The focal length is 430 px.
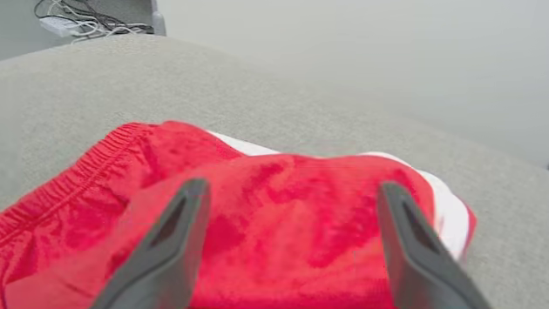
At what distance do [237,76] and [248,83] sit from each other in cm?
3.1

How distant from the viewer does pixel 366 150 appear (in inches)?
13.79

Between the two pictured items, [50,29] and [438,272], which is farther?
[50,29]

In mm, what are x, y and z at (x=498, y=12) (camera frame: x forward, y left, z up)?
(574, -306, 195)

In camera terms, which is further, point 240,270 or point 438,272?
point 240,270

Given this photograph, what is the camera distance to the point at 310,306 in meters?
0.164

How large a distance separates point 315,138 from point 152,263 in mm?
289

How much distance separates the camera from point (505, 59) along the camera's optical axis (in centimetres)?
59.1

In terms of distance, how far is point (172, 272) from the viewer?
0.082 m

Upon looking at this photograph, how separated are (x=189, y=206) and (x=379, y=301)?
0.102 metres

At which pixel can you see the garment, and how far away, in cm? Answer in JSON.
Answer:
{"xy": [283, 253], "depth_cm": 18.4}

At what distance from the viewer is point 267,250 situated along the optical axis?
0.610ft

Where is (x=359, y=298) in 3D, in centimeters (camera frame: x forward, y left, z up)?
(16.6, -3.3, -5.7)

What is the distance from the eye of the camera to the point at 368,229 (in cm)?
19.0

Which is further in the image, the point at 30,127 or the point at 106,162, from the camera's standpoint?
the point at 30,127

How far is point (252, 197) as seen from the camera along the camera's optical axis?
0.209m

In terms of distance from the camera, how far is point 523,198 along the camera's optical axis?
0.305 meters

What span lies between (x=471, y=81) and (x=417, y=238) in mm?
624
